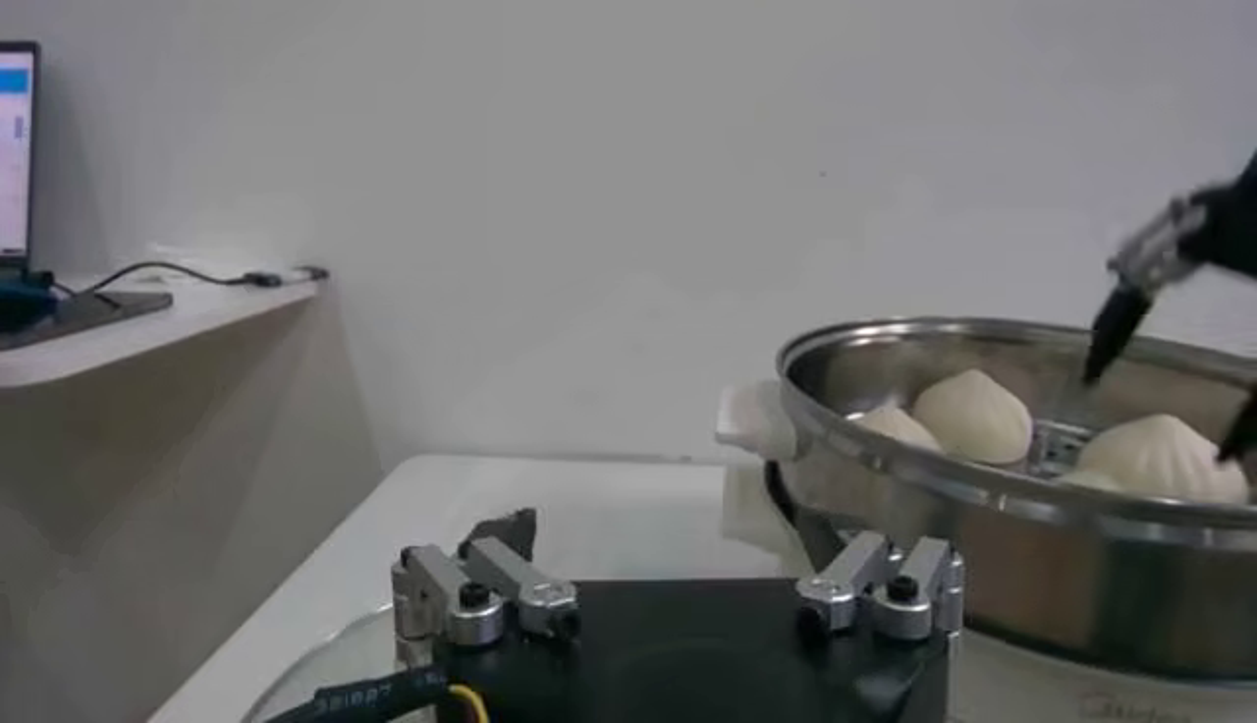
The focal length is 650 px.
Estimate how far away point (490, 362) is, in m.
0.743
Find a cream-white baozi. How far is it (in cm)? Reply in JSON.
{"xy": [975, 415], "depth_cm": 41.6}
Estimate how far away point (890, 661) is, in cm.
14.2
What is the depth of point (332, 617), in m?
0.494
